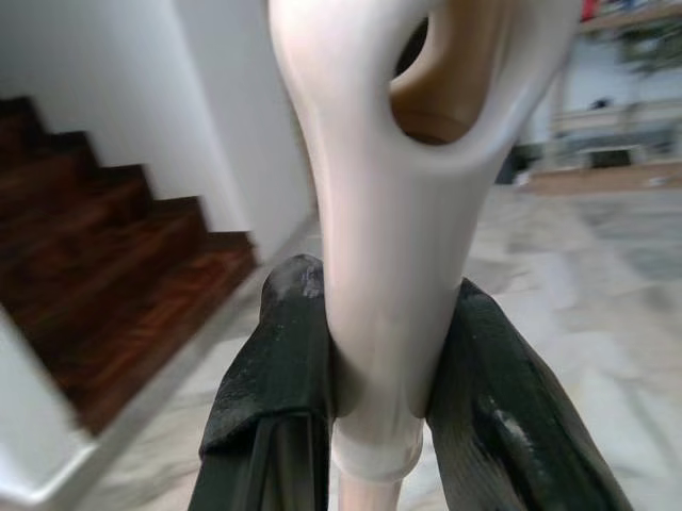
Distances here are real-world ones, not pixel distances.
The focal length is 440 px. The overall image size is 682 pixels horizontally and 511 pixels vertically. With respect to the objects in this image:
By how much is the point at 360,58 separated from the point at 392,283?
0.100 ft

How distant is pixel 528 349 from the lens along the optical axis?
7.1cm

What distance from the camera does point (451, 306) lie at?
68 mm

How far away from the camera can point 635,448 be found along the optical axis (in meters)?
0.90

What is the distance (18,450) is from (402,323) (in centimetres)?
116.7

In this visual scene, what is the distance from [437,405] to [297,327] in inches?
1.20

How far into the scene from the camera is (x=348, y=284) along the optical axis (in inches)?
2.45

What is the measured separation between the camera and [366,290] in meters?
0.06

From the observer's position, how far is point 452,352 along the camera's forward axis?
7.3 centimetres

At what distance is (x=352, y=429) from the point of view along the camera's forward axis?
0.284ft

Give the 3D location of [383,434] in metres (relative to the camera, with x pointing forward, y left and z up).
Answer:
(0.087, -0.008, -0.036)

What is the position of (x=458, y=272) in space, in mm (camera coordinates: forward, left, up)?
(64, -17, -3)

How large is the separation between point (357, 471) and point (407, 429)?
21 millimetres

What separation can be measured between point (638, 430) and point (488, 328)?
1.10m

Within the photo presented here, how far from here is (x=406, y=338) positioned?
0.07 m

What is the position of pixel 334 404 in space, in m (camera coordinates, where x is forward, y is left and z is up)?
(0.076, 0.002, -0.026)

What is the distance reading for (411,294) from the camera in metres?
0.06

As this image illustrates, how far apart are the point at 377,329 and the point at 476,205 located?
0.076ft
